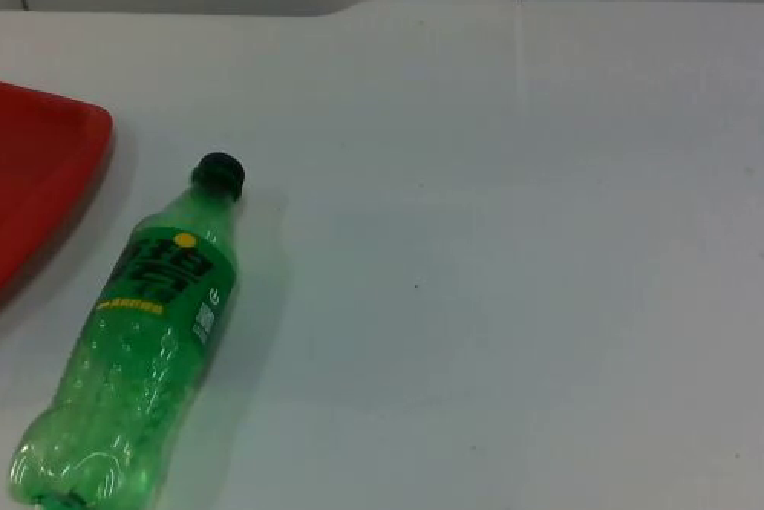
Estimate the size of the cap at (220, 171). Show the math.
Physical size: about 2.7 cm
Edges: (199, 163), (242, 181)
Size in pixels = sqrt((242 - 199)^2 + (181 - 163)^2) = 47 px
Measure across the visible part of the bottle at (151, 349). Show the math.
Physical size: about 6.1 cm
Edges: (87, 317), (200, 373)
Size in pixels = sqrt((200 - 87)^2 + (373 - 317)^2) = 126 px
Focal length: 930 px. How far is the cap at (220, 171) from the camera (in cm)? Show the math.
Distance from the camera = focal length * physical size / size in pixels = 930 * 2.7 / 47 = 53.4 cm
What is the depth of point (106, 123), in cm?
61.7
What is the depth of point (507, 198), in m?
0.58
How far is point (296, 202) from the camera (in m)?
0.58
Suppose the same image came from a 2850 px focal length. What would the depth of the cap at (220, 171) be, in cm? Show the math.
Distance from the camera = focal length * physical size / size in pixels = 2850 * 2.7 / 47 = 163.7 cm
